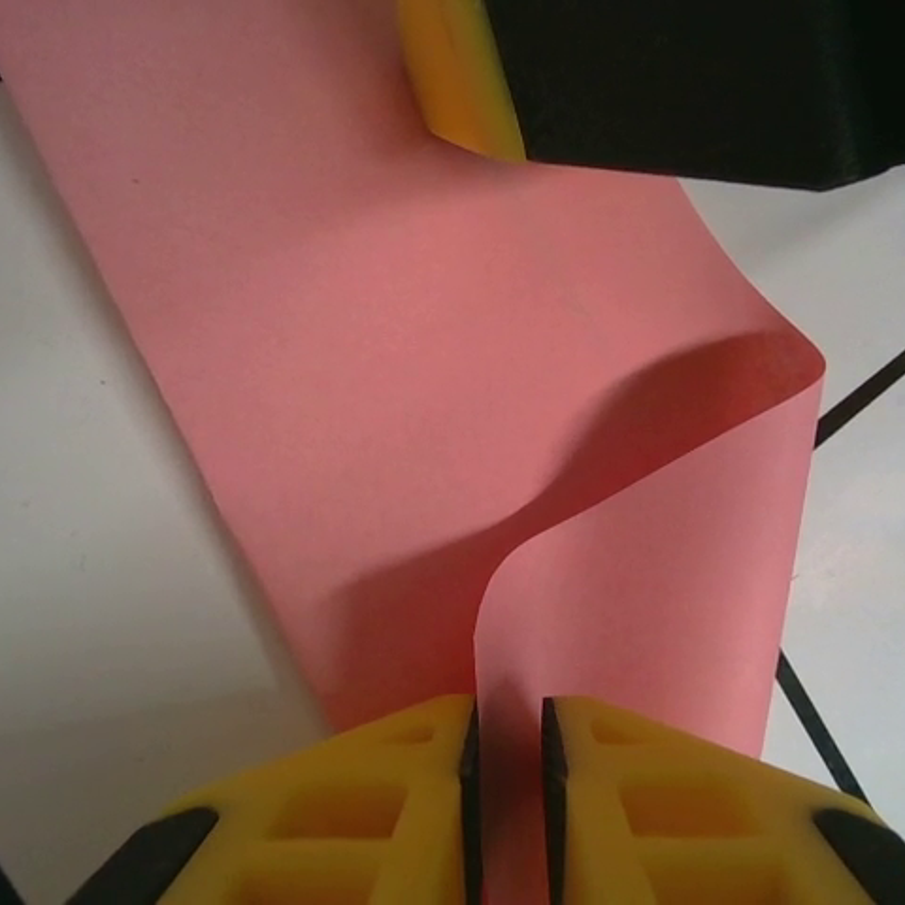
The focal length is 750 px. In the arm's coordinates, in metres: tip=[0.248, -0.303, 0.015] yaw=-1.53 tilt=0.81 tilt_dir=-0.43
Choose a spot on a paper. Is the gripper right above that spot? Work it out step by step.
Paper: at (494, 415)
Spot straight below the gripper: (516, 728)
Error right in the image ≈ -0.001 m
Error up in the image ≈ 0.042 m
Image right, in the arm's axes = (cos(yaw), sin(yaw)) = (cos(-1.53), sin(-1.53)) = (0.041, -0.999)
Image up, in the arm's axes = (-sin(yaw), cos(yaw)) = (0.999, 0.041)
Move = error right × image right + error up × image up = -0.001 × (0.041, -0.999) + 0.042 × (0.999, 0.041) = (0.042, 0.003) m
New position = tip + move = (0.248, -0.303) + (0.042, 0.003) = (0.290, -0.300) m
Length of the move = √(0.042² + 0.003²) = 0.042 m
Lined up (within 0.02 m)? 0.042 ≥ 0.02, so no
